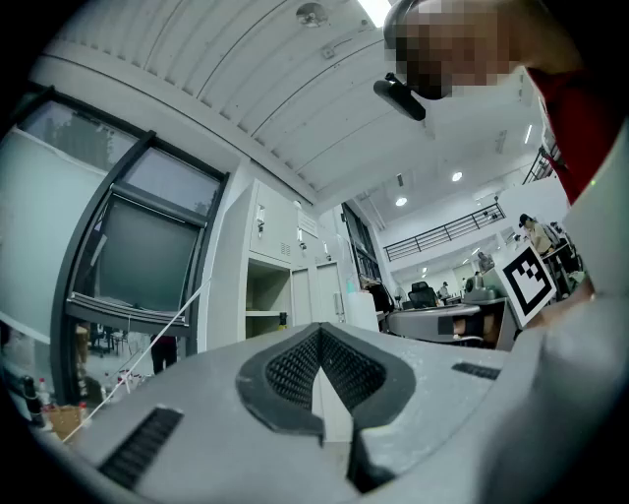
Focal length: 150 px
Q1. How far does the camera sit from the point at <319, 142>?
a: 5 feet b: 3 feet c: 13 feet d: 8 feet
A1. a

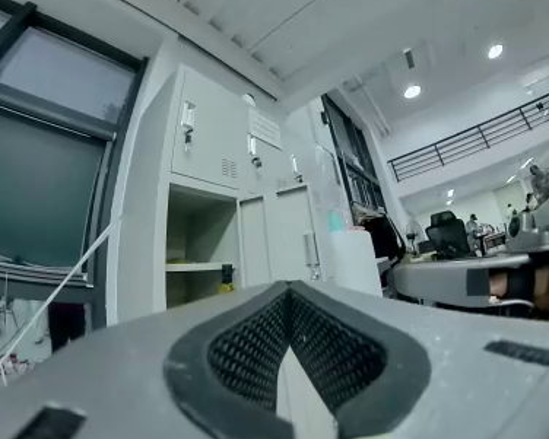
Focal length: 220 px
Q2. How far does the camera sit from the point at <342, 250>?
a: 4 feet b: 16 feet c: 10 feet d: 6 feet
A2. a

